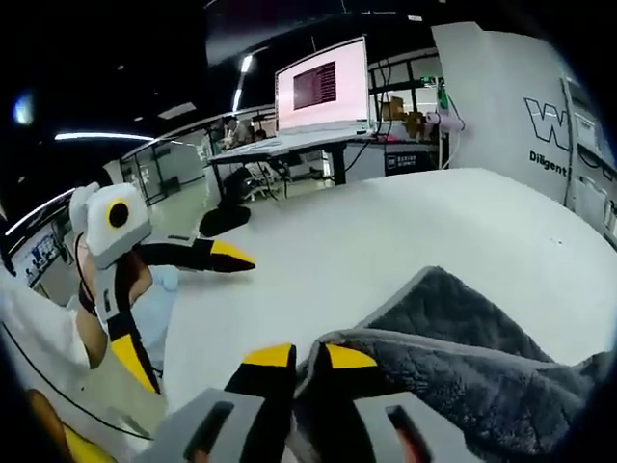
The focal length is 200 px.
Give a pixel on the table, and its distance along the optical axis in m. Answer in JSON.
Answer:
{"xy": [386, 231], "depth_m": 0.265}

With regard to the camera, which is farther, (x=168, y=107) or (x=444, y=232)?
(x=168, y=107)

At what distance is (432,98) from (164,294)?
3.83 meters

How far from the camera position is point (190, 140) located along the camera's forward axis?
4374mm

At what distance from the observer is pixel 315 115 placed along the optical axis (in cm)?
43.0

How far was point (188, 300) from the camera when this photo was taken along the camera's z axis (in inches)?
7.62

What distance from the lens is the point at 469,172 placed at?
1.999ft

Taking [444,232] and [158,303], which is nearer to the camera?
[158,303]

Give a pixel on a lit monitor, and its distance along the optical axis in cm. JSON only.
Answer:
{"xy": [323, 88], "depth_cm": 37.9}

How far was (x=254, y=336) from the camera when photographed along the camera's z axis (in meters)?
0.15

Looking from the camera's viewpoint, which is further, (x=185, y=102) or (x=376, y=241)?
(x=185, y=102)

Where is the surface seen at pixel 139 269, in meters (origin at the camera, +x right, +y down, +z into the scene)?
(-0.180, 0.022, 0.157)

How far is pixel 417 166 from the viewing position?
6.446 feet

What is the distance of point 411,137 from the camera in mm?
2057

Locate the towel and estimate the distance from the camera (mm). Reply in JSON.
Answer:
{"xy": [453, 337], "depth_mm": 101}

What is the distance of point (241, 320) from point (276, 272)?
7.0 cm

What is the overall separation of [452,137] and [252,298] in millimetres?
2767

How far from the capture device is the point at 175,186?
466.0 centimetres

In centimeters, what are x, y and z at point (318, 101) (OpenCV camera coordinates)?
(2.1, -36.3, 40.5)

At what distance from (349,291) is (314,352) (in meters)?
0.08
